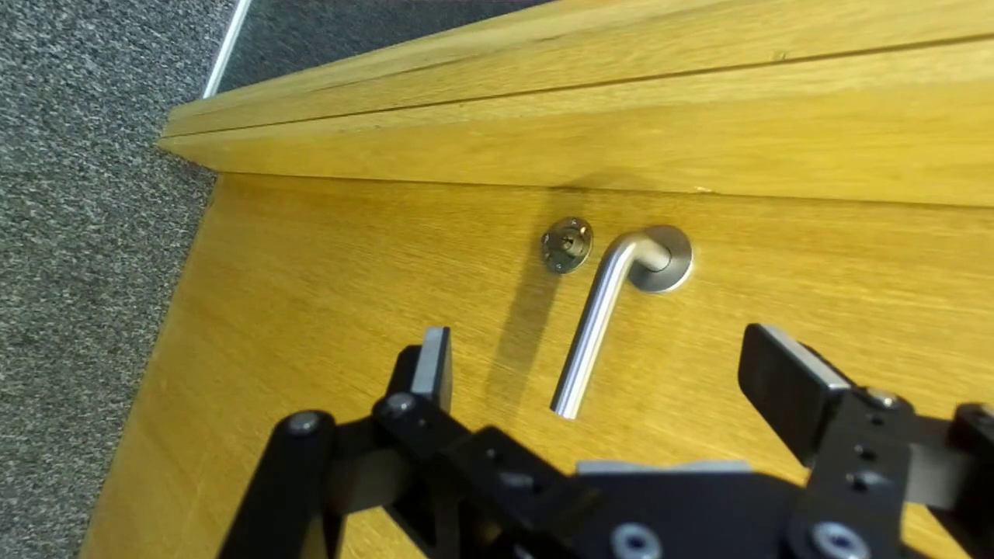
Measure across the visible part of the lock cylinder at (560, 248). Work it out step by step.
Physical span: about 4.7 cm
Opposite edges: (544, 262), (589, 226)
Apparent span = sqrt((589 - 544)^2 + (262 - 226)^2) = 58 px
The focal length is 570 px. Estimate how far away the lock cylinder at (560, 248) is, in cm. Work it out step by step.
Depth = focal length * physical span / apparent span = 570 * 4.7 / 58 = 46.2 cm
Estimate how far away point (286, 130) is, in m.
0.61
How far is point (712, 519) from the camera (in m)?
0.09
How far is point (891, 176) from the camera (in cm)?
27.0
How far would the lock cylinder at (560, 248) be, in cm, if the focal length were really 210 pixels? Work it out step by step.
Depth = focal length * physical span / apparent span = 210 * 4.7 / 58 = 17.0 cm
